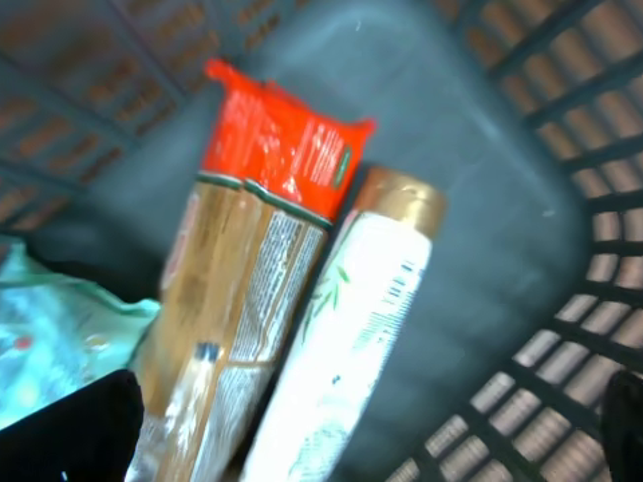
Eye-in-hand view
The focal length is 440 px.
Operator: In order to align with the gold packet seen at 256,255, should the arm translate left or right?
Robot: Left.
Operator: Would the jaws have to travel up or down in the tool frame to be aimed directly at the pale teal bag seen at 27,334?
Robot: Down.
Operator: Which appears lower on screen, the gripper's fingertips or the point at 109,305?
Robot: The gripper's fingertips.
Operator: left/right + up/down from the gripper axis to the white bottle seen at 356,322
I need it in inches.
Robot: Left: 0.1 in / down: 2.2 in.
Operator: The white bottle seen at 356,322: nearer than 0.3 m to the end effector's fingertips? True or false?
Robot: True.
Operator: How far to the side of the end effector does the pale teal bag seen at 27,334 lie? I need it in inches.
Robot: Left: 6.4 in.
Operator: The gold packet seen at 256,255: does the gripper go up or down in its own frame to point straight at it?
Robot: Down.
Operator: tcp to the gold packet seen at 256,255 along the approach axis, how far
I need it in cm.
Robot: 11.4 cm.
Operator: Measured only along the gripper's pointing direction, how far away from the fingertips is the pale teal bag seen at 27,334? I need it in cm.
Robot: 9.6 cm.
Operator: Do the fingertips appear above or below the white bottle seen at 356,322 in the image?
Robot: Below.
